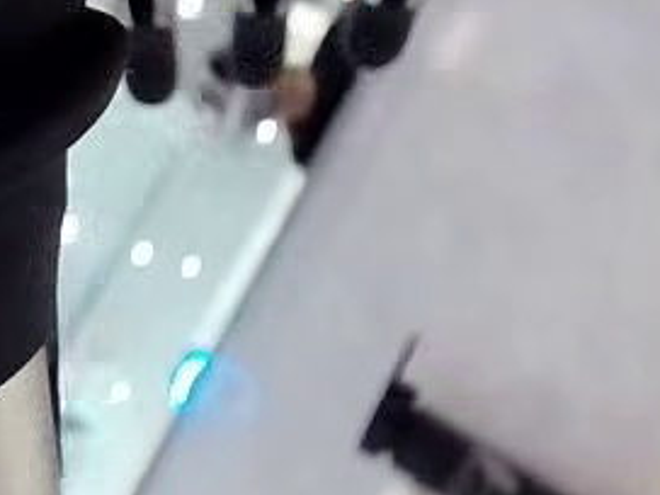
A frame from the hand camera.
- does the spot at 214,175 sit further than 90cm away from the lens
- No.
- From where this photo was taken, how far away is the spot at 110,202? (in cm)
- Approx. 53.7cm.
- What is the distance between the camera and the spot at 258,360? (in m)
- Approx. 0.511m.
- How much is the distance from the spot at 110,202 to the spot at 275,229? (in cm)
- Approx. 13.1cm.
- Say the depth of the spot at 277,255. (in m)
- Approx. 0.514m.
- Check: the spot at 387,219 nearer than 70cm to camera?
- Yes.
